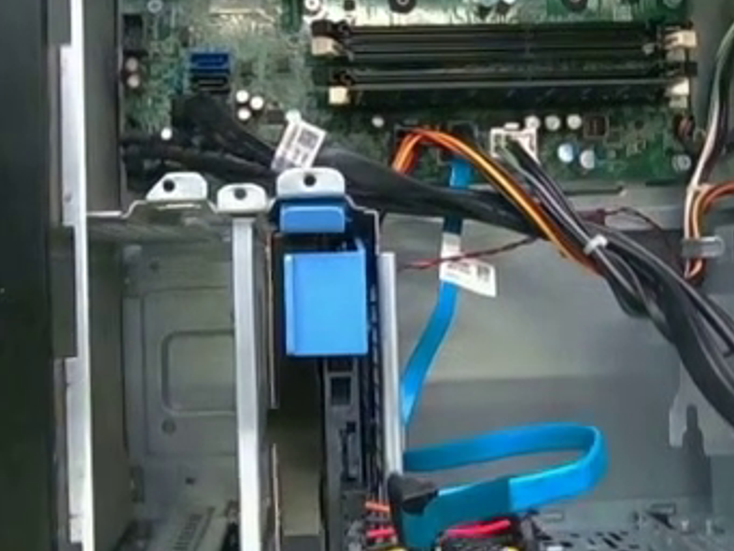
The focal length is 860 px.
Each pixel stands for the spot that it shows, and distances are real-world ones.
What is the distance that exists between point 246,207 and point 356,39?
0.16 metres

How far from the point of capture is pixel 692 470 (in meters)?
0.39

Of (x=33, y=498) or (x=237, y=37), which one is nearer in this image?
(x=33, y=498)

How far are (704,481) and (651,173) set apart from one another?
0.456 feet

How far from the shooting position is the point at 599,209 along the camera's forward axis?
1.204 ft

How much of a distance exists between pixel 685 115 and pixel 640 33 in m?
0.04

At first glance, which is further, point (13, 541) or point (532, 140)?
point (532, 140)

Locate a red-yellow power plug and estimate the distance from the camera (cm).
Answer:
(382, 534), 21.9 cm

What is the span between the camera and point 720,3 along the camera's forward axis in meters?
0.38

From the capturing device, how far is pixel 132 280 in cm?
36.8

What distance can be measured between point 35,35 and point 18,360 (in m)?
0.08

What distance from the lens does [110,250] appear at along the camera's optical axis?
0.34 meters

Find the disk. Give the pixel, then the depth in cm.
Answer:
[341, 433], 22.4 cm

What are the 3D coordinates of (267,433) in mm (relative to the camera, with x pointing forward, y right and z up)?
(223, -26, -41)

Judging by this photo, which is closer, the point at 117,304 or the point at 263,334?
the point at 263,334

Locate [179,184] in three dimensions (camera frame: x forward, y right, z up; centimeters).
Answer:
(21.4, -4.8, 2.3)

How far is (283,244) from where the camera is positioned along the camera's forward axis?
8.74 inches

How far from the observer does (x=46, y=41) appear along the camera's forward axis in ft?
0.66

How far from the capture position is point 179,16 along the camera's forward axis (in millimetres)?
354
